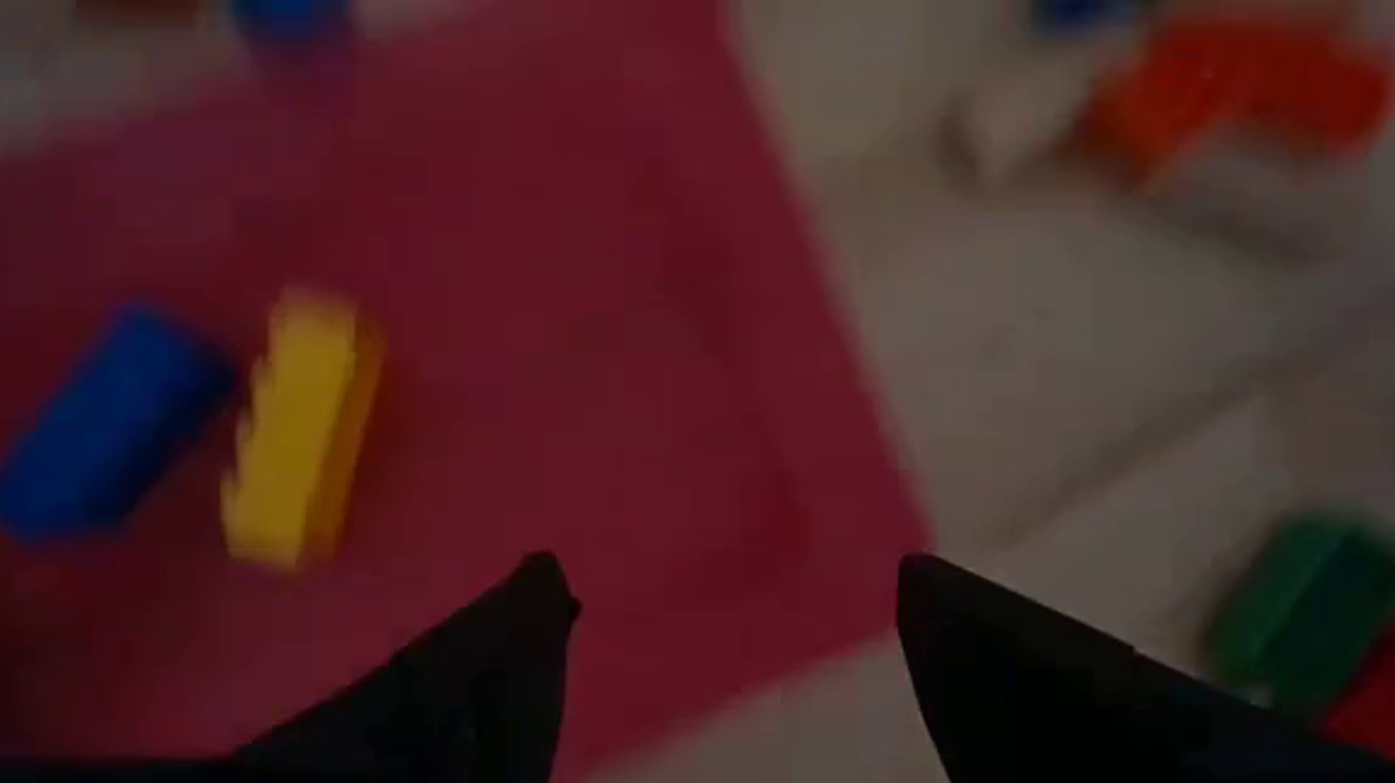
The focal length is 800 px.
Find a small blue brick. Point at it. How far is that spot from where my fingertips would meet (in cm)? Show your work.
Where the fingertips would meet: at (742, 585), depth ≈ 11.0 cm
Small blue brick: at (150, 387), depth ≈ 20.3 cm
Forward = object depth - fingertip depth = 20.3 - 11.0 = 9.3 cm
Right of the fingertips ≈ -14.4 cm
Down from the fingertips ≈ -3.4 cm
Distance = √(forward² + right² + down²) = √(9.3² + (-14.4)² + (-3.4)²) = 17.5 cm
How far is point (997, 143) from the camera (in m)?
0.255
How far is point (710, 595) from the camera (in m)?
0.261
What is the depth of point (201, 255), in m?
0.239
